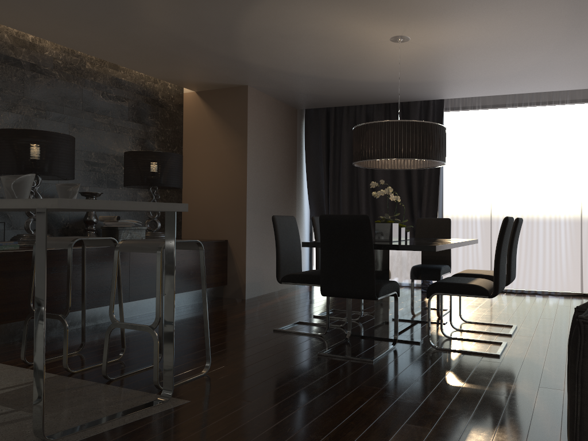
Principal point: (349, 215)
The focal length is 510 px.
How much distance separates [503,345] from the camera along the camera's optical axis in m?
3.71

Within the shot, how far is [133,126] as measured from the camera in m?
5.59

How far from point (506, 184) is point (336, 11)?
3706 mm

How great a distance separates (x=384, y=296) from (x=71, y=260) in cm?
198

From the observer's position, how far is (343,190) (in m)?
7.08

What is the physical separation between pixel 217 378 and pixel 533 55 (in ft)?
13.0

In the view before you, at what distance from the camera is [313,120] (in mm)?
7403

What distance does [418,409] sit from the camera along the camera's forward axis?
2482mm

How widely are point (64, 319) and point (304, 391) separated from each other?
1505 millimetres

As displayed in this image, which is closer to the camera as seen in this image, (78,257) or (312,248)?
(78,257)

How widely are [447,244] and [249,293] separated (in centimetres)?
303

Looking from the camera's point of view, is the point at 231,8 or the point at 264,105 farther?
the point at 264,105

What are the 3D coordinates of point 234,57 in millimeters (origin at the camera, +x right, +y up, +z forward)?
(-1113, 1535, 4896)

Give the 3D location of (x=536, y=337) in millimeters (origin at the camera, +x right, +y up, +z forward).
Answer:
(1506, -982, 4070)

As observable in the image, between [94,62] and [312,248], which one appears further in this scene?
[312,248]

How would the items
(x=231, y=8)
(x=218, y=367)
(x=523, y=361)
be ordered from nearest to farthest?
(x=218, y=367) < (x=523, y=361) < (x=231, y=8)

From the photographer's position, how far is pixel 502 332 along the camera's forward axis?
4158 millimetres

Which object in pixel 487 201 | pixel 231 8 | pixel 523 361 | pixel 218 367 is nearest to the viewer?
pixel 218 367

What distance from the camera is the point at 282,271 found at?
4.25 metres

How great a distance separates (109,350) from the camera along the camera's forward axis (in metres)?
3.53

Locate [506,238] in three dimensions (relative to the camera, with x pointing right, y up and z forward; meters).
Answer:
(1.11, -0.16, 3.57)

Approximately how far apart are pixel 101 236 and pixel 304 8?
10.0 ft

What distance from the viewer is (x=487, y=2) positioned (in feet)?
11.9
